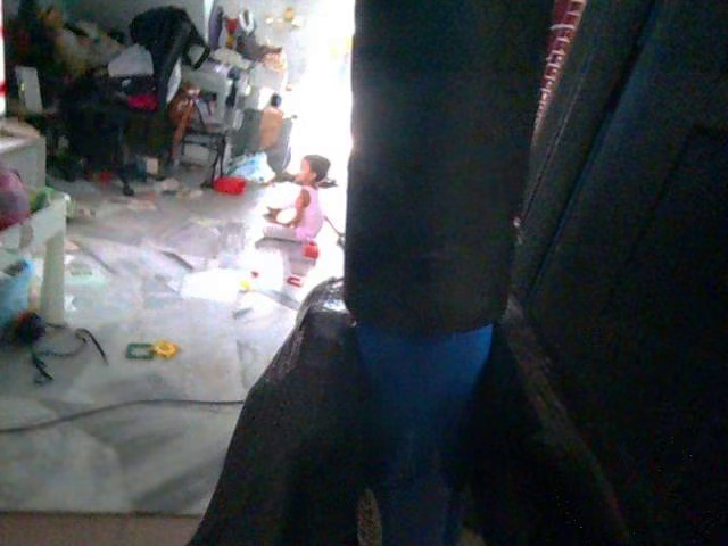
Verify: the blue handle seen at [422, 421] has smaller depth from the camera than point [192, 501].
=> Yes.
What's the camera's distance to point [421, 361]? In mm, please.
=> 65 millimeters.
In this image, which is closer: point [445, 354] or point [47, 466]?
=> Point [445, 354].
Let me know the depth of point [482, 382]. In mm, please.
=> 70 millimeters.
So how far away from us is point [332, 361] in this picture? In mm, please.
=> 65 millimeters.
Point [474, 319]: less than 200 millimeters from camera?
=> Yes.
